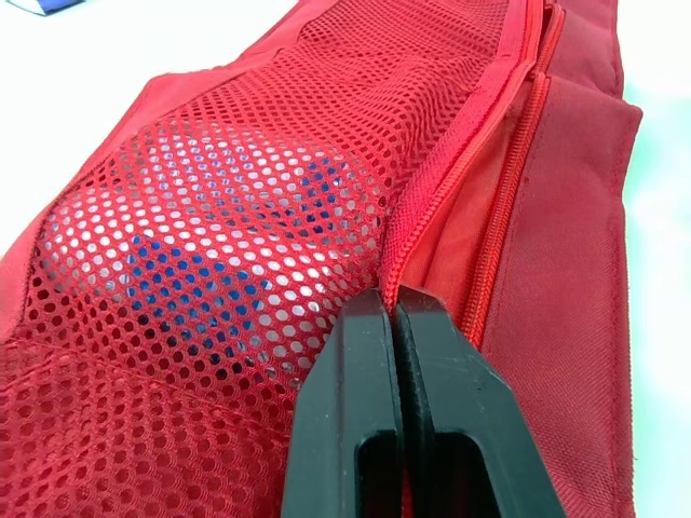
Q: Do you think the spot at (499, 358) or the spot at (363, 66) is closer to the camera?
A: the spot at (499, 358)
Q: Judging from the image, how far is the spot at (617, 33) from the spot at (438, 17)?
A: about 86 mm
Q: Quick one: depth of the spot at (173, 270)?
A: about 99 mm
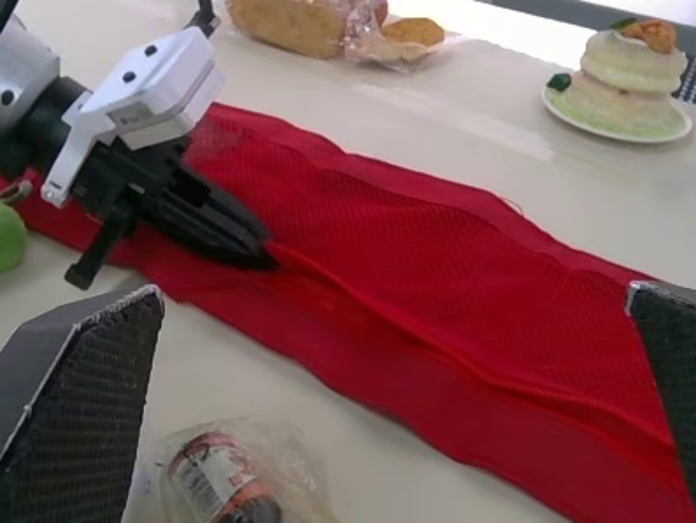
Q: Do you think the spot at (547, 444) or the spot at (27, 279) is closer to the camera?
A: the spot at (547, 444)
Q: Judging from the image, how far is the spot at (598, 286) from the spot at (591, 109)?
A: about 227 mm
Q: Quick one: depth of the spot at (370, 455)?
A: about 267 mm
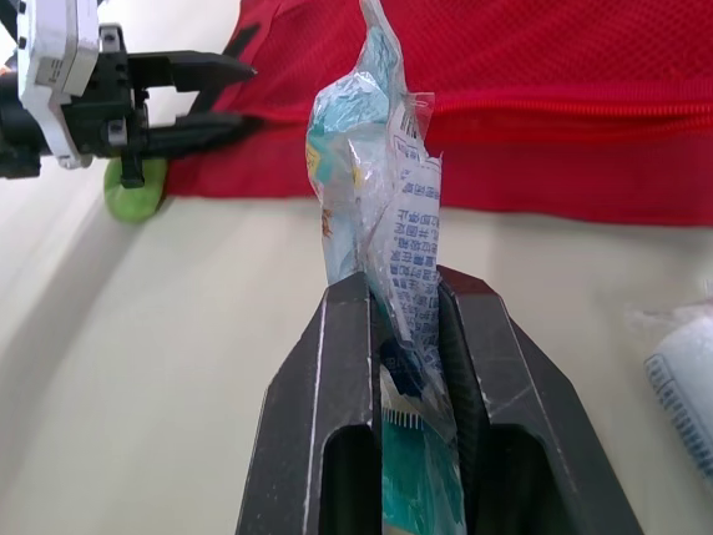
Q: Do you think the spot at (330, 23) or the spot at (153, 122) is closer to the camera?
A: the spot at (330, 23)
Q: Judging from the image, how far is the spot at (330, 23) from the spot at (43, 331)?
A: about 265 mm
Q: Quick one: depth of the spot at (72, 76)?
A: about 234 mm
